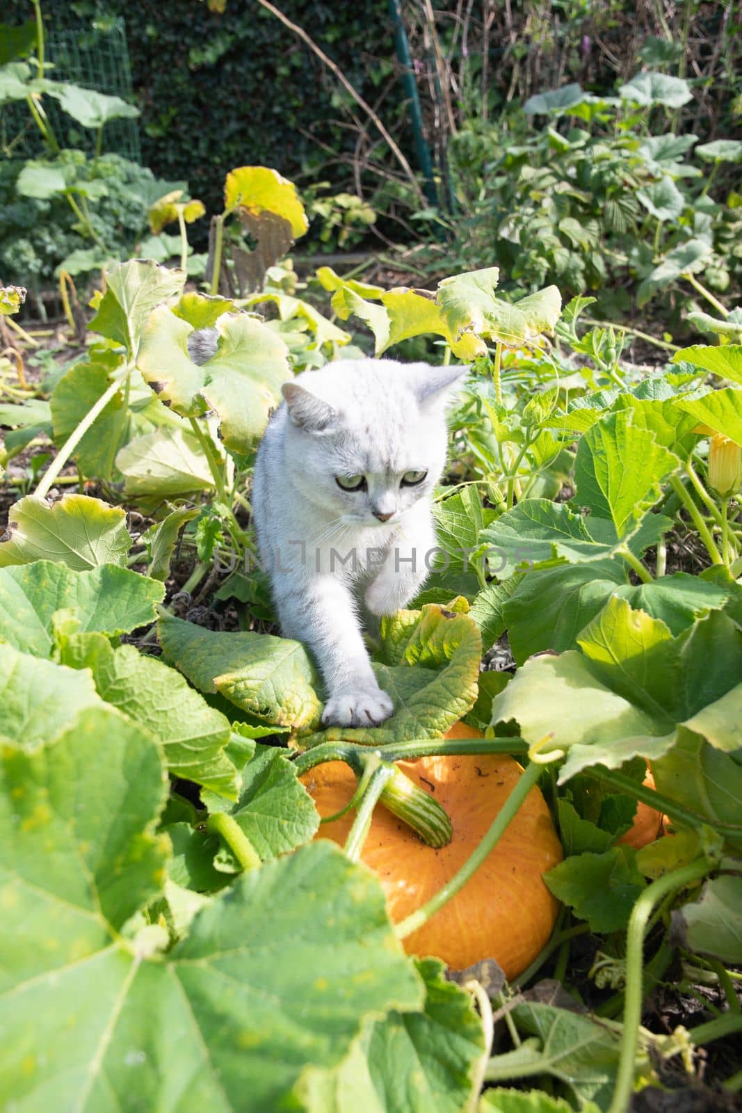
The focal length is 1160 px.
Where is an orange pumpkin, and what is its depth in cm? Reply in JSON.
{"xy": [424, 871], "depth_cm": 76.8}
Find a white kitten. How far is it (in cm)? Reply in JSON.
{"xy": [350, 510], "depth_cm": 97.6}
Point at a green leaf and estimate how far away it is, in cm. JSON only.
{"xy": [421, 677], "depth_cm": 89.2}
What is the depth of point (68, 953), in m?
0.560
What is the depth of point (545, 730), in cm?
69.7
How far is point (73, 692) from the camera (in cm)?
67.9
